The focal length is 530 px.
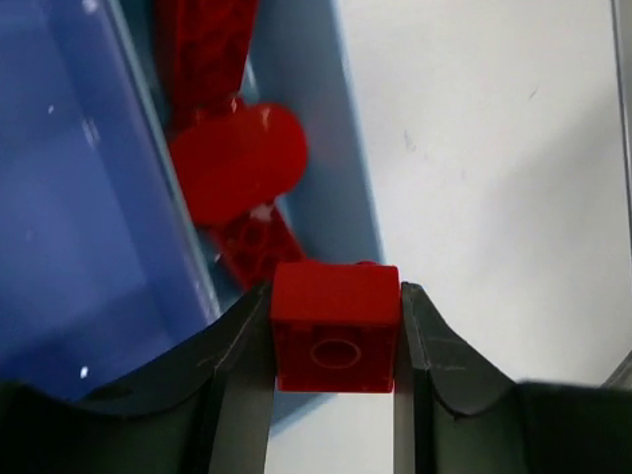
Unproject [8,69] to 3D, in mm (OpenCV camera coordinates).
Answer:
(-108, -59, 191)

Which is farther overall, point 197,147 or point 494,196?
point 494,196

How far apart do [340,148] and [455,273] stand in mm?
176

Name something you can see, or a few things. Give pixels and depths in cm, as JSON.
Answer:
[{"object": "red brick", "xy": [333, 326], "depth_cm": 12.8}]

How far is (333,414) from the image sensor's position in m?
0.313

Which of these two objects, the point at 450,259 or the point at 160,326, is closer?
the point at 160,326

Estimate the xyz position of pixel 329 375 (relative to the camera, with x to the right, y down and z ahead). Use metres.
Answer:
(0.004, 0.036, 0.139)

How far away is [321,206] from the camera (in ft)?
0.767

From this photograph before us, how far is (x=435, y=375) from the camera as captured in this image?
0.081 m

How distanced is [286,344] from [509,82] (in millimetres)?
282

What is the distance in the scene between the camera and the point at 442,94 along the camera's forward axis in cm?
31.2

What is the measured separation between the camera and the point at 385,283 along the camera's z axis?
13.2cm

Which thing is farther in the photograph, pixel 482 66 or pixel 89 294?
pixel 482 66

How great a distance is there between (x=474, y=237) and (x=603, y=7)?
8.34 inches

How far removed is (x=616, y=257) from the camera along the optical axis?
18.71 inches

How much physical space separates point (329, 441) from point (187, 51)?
23.2 cm

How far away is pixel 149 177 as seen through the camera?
0.163 m

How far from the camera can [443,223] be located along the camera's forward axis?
0.333m
